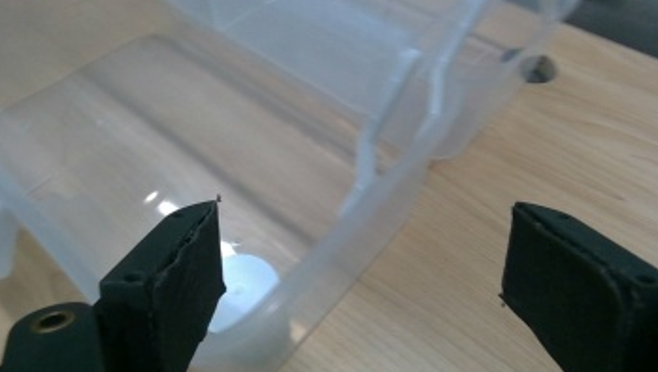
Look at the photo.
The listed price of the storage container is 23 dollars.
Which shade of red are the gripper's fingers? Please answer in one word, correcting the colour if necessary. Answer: Black
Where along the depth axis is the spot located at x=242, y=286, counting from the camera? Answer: 9.6 in
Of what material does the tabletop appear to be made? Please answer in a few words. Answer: Light-coloured wood
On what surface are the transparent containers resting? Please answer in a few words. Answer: On the table
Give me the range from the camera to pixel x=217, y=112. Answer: 13.1 in
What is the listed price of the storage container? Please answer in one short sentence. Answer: The listed price is 23 dollars.
